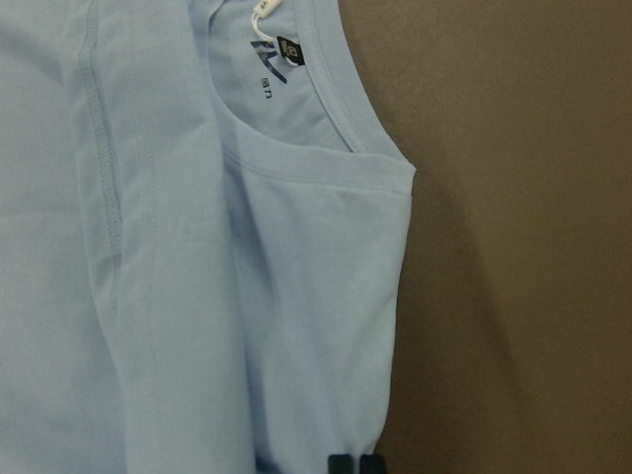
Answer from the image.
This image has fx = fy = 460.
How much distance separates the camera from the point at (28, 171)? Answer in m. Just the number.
0.246
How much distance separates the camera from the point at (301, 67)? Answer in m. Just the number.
0.250
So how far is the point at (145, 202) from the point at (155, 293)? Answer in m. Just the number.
0.048
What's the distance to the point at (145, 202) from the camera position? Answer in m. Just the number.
0.224
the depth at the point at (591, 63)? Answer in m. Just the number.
0.243
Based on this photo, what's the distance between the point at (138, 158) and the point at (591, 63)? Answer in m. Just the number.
0.243
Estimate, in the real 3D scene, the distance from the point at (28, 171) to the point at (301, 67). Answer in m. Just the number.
0.158
